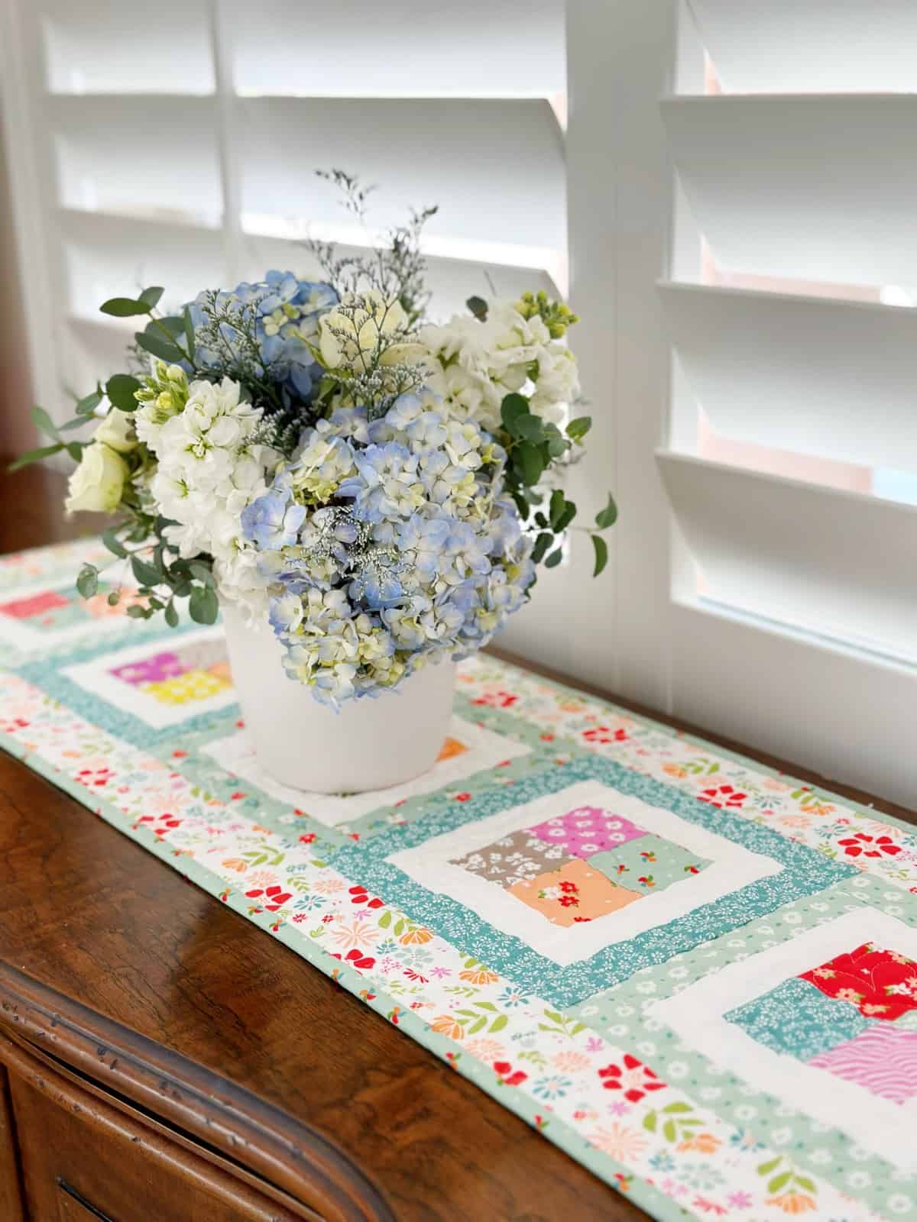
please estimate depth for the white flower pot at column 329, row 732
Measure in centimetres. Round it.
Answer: 129 centimetres
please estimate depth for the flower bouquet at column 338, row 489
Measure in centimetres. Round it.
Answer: 117 centimetres
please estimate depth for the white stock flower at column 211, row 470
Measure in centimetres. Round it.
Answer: 119 centimetres
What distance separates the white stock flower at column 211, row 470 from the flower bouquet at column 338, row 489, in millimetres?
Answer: 71 millimetres
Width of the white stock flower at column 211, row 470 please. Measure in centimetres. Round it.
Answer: 6 centimetres
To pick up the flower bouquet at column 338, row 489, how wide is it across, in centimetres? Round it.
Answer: 33 centimetres
